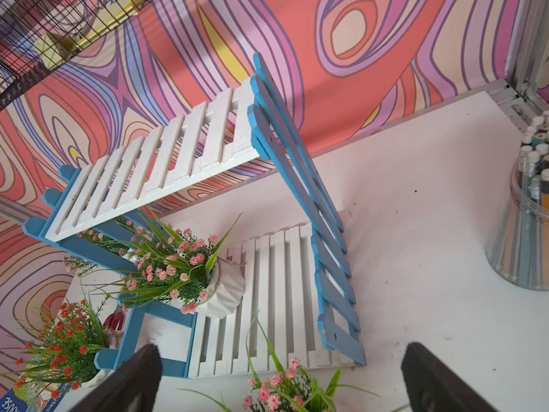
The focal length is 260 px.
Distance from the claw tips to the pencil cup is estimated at 27.7 cm.
